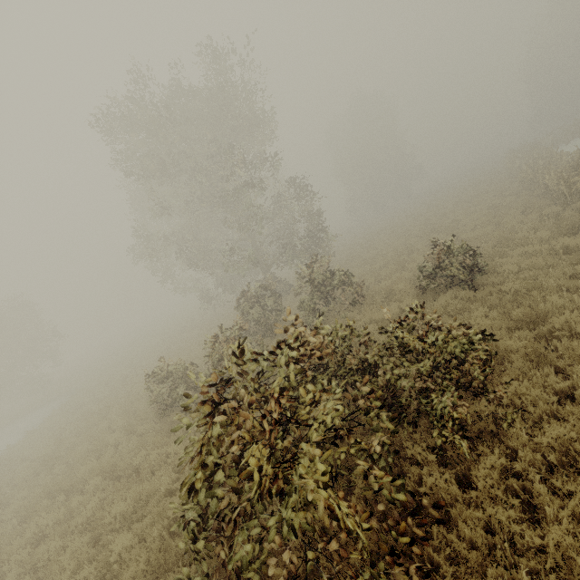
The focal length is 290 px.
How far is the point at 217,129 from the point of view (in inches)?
845

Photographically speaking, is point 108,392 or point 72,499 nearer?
point 72,499

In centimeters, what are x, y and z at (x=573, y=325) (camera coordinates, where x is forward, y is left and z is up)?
(612, -598, -76)

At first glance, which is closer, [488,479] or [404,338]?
[488,479]

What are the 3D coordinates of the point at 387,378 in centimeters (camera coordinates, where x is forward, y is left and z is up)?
(520, -175, -158)

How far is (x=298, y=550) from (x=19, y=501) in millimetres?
11249

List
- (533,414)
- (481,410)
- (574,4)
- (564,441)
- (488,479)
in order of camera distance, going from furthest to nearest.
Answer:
(574,4) > (481,410) > (533,414) > (564,441) > (488,479)

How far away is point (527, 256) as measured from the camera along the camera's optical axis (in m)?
10.2

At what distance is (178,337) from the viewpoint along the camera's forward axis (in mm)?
26734

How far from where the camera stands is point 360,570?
12.4 feet

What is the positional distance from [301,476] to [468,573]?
2487 mm

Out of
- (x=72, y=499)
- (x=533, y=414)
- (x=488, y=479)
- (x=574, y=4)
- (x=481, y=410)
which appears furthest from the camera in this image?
(x=574, y=4)

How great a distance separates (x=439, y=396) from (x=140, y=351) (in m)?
31.6

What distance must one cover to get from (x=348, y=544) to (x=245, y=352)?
3289 millimetres

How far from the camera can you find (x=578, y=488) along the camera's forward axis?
11.5 feet

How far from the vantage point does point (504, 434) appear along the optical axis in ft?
16.0

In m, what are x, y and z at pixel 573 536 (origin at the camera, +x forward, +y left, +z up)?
(3.41, -3.33, -2.91)

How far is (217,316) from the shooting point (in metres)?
26.1

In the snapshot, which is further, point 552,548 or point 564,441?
point 564,441
